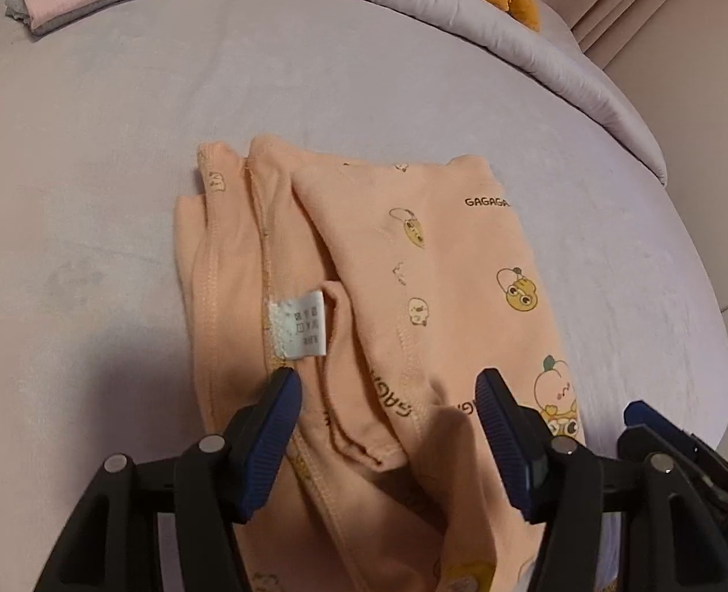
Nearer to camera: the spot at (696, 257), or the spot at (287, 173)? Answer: spot at (287, 173)
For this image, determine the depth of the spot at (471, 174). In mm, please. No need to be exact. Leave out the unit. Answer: 208
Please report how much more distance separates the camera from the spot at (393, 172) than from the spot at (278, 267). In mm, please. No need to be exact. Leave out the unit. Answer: 51
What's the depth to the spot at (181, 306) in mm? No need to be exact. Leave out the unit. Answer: 142
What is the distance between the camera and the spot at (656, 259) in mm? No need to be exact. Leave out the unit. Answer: 409
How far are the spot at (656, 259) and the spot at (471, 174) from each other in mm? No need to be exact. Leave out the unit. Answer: 436
